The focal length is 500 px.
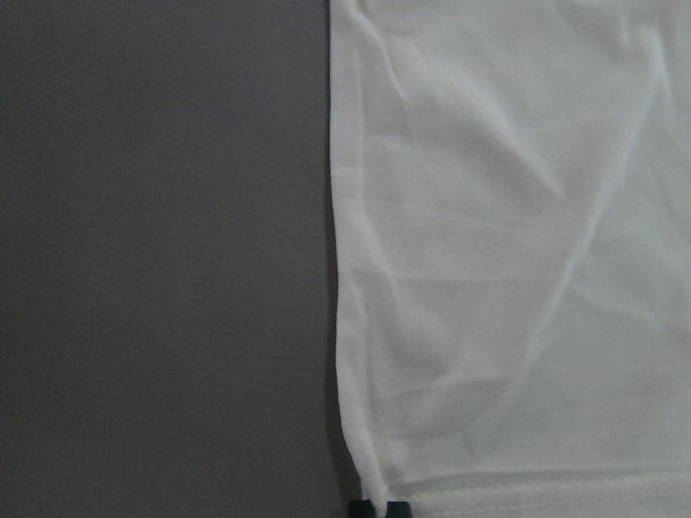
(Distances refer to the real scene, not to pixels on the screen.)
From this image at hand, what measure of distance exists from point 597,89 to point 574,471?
134mm

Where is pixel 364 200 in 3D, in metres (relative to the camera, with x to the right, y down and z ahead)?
(0.006, -0.020, 0.164)

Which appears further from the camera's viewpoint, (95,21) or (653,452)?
(653,452)

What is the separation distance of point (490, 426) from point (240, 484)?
8.6 cm

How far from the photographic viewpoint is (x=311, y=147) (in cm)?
16.1

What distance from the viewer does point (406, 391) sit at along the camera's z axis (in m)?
0.168

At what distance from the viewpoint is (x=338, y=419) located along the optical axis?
0.165 m

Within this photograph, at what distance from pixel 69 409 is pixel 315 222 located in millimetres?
96

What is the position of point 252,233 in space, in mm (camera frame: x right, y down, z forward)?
(-30, -9, 160)

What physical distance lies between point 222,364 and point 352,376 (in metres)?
0.042

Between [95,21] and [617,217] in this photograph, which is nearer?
[95,21]

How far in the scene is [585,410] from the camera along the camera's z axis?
177 millimetres

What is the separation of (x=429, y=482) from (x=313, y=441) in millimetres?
43

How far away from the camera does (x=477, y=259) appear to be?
17.1 centimetres

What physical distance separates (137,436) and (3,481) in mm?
42

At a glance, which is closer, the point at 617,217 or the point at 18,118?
the point at 18,118

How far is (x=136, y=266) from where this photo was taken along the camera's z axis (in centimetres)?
15.6

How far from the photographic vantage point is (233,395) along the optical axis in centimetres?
16.1

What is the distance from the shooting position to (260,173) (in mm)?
159

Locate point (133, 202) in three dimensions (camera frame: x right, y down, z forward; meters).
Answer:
(-0.066, -0.018, 0.155)

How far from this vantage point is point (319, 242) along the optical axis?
0.162m
